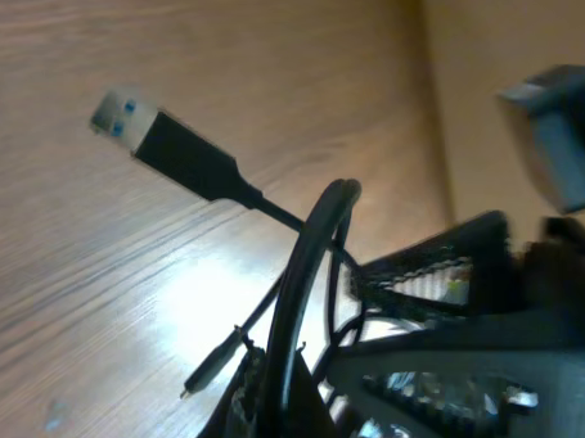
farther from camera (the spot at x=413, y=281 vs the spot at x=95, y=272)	spot at x=95, y=272
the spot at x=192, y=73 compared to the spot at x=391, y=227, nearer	spot at x=192, y=73
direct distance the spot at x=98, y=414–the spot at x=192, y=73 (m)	0.267
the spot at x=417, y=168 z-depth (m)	0.716
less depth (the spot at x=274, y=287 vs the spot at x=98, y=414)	spot at x=98, y=414
